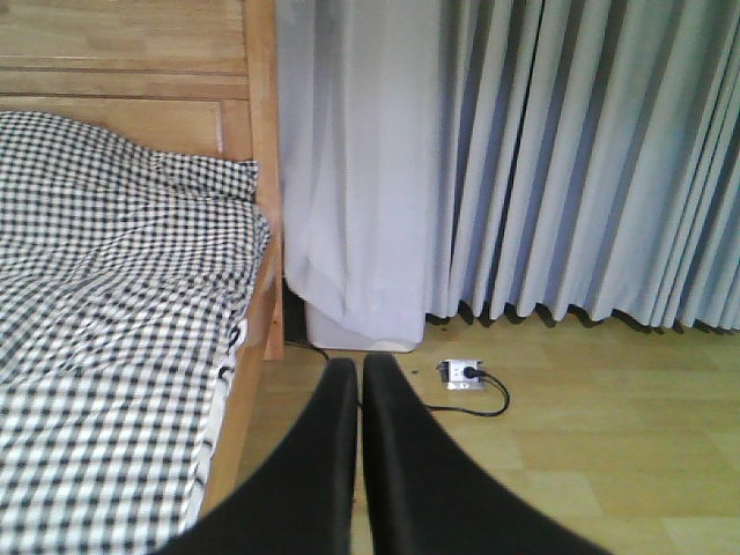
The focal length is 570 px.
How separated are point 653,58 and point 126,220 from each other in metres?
1.384

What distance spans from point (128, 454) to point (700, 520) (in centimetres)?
120.2

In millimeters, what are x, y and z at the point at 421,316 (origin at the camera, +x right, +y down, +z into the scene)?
(181, 181, 1635)

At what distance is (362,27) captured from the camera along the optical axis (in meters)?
1.350

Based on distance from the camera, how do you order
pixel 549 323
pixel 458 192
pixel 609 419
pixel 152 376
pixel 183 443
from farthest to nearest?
pixel 549 323, pixel 458 192, pixel 609 419, pixel 152 376, pixel 183 443

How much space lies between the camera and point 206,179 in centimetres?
133.6

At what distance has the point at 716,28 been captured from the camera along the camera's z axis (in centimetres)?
149.7

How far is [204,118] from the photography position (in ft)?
4.416

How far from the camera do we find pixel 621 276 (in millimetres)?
1792

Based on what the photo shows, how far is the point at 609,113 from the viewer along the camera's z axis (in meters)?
1.548

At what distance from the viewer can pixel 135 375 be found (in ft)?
2.294

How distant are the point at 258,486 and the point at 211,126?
136.4cm

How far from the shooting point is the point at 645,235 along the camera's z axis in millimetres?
1742

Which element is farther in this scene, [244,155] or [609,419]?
[609,419]

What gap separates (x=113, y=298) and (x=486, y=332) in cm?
123.9

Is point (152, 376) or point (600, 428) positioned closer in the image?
point (152, 376)

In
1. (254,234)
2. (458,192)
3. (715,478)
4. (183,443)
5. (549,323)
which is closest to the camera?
(183,443)

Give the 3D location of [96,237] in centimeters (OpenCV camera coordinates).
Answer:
(-51.3, -3.0, 113.2)

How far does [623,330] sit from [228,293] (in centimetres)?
142.1

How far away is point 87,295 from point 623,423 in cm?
130.3

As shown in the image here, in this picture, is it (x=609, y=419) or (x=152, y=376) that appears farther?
(x=609, y=419)

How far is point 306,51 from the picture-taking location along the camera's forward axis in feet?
4.662

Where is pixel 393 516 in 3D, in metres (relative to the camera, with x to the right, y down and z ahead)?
(0.004, 0.031, 0.068)
